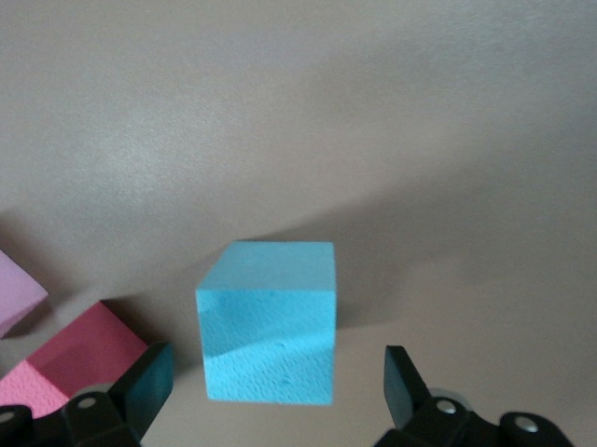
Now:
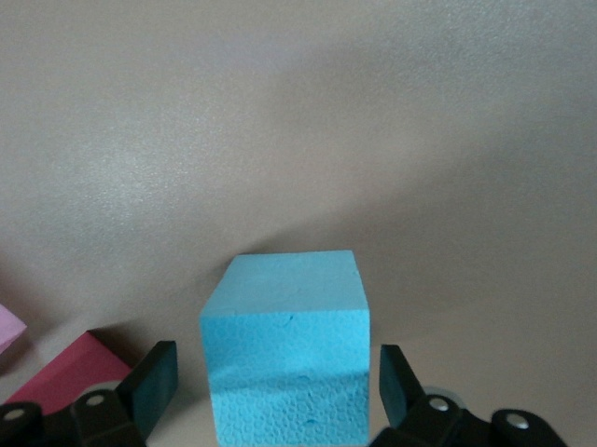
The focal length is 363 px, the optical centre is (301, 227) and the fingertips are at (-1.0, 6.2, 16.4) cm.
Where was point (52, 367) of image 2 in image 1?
[67, 332]
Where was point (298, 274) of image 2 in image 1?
[283, 259]
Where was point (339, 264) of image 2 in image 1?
[319, 254]
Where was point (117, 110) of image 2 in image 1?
[134, 110]
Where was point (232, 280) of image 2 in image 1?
[226, 262]
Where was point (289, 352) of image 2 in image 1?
[268, 323]
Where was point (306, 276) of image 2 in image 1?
[289, 261]
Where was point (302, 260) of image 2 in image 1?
[288, 248]
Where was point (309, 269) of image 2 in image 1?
[292, 256]
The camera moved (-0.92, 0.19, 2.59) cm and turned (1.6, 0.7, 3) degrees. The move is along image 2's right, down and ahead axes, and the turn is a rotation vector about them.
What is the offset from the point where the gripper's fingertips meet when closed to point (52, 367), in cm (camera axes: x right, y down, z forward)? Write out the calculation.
Match in image 1: (67, 332)
Lens distortion: small, but the shift is too small to rely on once the turn is undone
Depth ≈ 17.1 cm
Right of the camera ≈ -11.9 cm
Down from the camera ≈ 6.7 cm
Offset = (right, down, depth) − fingertips = (-11.9, 6.7, 17.1) − (-1.0, 6.2, 16.4) = (-10.9, 0.5, 0.7) cm
Between the fingers? no
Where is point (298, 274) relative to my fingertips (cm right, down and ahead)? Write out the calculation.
Match in image 1: (283, 259)
Lens distortion: small, but the shift is too small to rely on once the turn is undone
Depth ≈ 15.3 cm
Right of the camera = (x − centre x) × depth ÷ focal length = (298 − 301) × 15.3 ÷ 363 = -0.1 cm
Down from the camera = (y − centre y) × depth ÷ focal length = (274 − 227) × 15.3 ÷ 363 = 2.0 cm
Offset = (right, down, depth) − fingertips = (-0.1, 2.0, 15.3) − (-1.0, 6.2, 16.4) = (0.9, -4.2, -1.1) cm
Between the fingers? no
